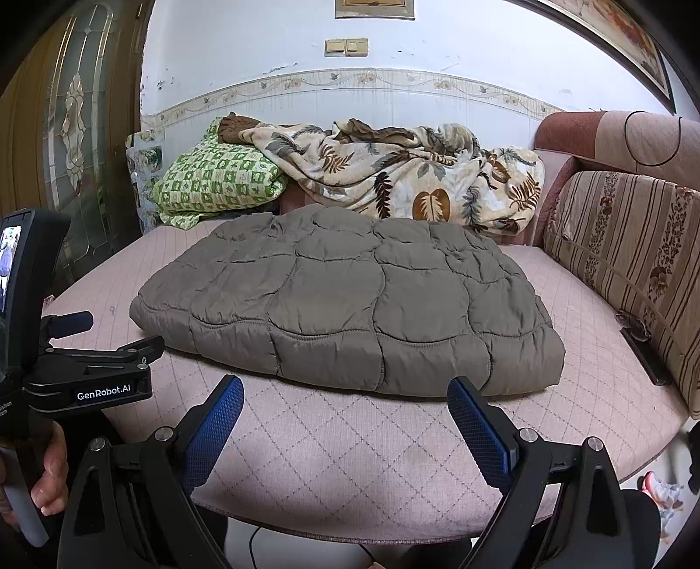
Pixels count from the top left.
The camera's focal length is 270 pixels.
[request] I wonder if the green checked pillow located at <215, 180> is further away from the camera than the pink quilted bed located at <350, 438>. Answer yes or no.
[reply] Yes
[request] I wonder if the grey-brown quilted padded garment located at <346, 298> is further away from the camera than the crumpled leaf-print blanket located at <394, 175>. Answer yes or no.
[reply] No
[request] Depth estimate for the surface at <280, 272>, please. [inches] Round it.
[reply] 11 in
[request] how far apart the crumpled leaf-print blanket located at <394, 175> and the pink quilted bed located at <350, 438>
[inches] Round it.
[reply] 28 in
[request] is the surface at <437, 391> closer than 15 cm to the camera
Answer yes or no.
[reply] No
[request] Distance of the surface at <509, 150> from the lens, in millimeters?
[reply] 736 mm
